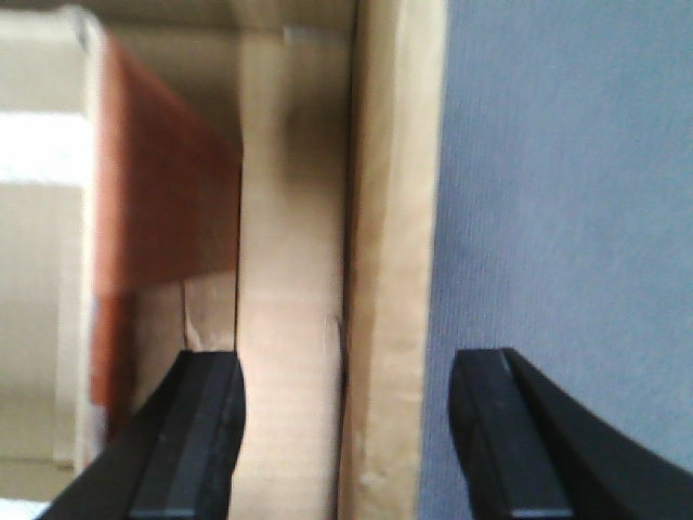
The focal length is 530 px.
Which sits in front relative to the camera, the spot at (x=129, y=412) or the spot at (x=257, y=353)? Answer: The spot at (x=129, y=412)
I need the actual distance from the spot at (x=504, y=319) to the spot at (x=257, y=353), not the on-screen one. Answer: Roughly 12.1 cm
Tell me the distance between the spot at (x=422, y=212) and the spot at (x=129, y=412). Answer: Roughly 8.4 cm
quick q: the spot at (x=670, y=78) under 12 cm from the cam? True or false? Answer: False
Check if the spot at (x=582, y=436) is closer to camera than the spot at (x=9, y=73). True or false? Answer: True
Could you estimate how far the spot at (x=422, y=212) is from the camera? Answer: Roughly 8.1 cm
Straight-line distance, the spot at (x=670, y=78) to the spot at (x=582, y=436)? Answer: Roughly 25.0 cm
